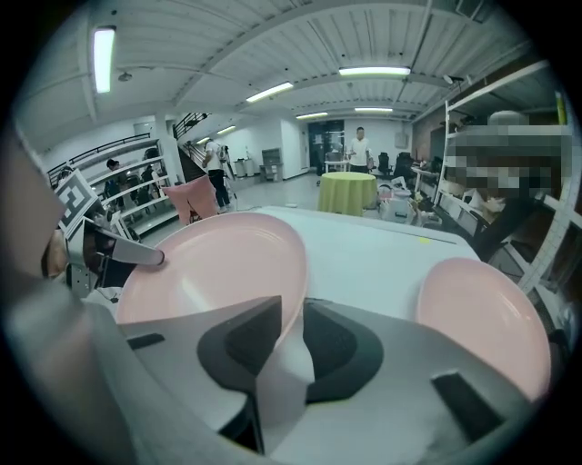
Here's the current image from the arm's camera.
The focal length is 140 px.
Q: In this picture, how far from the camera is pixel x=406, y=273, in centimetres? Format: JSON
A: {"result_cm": 16.6}
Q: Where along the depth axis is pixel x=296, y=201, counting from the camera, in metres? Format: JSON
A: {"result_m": 3.032}
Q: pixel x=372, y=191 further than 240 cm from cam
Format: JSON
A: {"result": false}
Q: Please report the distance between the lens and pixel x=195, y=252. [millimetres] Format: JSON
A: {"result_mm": 161}
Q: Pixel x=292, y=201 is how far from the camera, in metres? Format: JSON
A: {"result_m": 3.053}
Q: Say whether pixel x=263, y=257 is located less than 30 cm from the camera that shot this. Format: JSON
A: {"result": true}
